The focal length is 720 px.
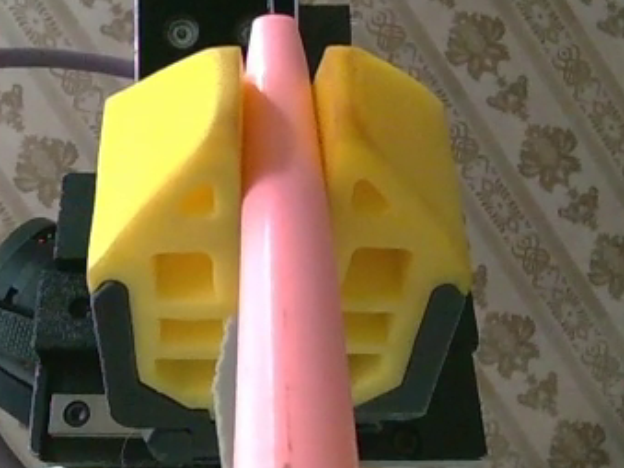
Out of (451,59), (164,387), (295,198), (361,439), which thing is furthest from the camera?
(451,59)

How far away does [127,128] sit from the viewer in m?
0.108

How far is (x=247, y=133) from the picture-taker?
9.7 centimetres

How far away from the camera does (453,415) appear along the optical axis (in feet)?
0.493

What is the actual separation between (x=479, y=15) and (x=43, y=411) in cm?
68.9

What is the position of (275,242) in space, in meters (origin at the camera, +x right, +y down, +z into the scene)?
(-0.004, 0.001, 0.085)

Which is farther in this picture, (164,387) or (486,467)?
(486,467)

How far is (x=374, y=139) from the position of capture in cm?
9.7

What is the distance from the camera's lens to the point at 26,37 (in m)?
0.654

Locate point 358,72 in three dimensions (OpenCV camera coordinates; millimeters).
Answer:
(6, -22, 99)

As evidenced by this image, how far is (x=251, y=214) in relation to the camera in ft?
0.298

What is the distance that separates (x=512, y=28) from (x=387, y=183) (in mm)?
718

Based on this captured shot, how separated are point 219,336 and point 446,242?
0.124ft

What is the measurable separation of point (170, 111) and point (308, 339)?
0.042 m

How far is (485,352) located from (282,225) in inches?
27.99

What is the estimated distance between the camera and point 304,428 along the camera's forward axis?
0.231 ft

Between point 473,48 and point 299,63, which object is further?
point 473,48

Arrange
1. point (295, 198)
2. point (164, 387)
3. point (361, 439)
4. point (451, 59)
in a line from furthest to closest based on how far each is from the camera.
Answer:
1. point (451, 59)
2. point (361, 439)
3. point (164, 387)
4. point (295, 198)

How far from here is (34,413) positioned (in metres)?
0.155

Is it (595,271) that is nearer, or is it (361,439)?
(361,439)

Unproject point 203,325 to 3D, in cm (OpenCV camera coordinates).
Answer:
(-1.7, 1.4, 11.3)

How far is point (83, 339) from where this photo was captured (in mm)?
157

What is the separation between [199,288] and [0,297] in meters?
0.147
